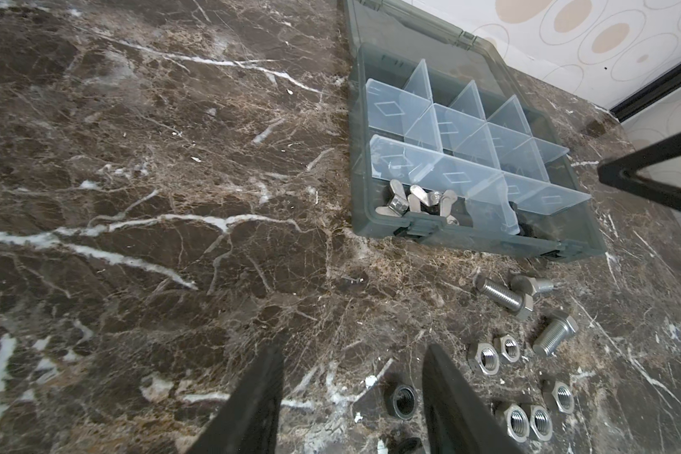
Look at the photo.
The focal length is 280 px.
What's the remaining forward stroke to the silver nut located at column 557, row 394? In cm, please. 9.3
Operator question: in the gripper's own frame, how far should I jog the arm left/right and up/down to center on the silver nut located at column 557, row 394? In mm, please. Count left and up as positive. [-189, -176]
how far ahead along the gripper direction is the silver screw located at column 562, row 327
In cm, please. 13.7
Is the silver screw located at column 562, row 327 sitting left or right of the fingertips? right
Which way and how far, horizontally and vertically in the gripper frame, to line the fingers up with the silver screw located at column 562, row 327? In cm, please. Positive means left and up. [-21.3, -14.6]
